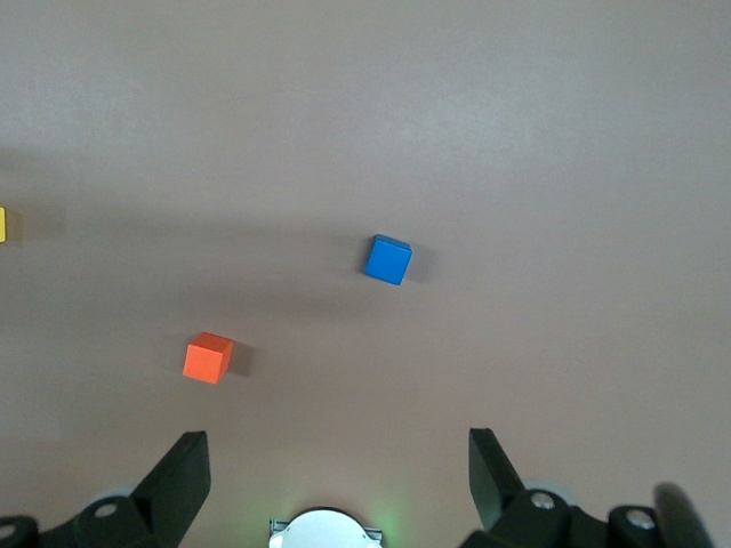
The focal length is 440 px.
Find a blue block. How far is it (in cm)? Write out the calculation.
Position in the image: (390, 259)
Endpoints: (382, 280), (395, 240)
Apparent size = √((395 - 382)² + (280 - 240)²) = 42 px
Physical size ≈ 5.5 cm
Depth = focal length × physical size / apparent size = 440 × 5.5 / 42 = 57.6 cm
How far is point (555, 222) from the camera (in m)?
0.601
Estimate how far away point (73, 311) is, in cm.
65.7
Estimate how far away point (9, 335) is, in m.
0.671
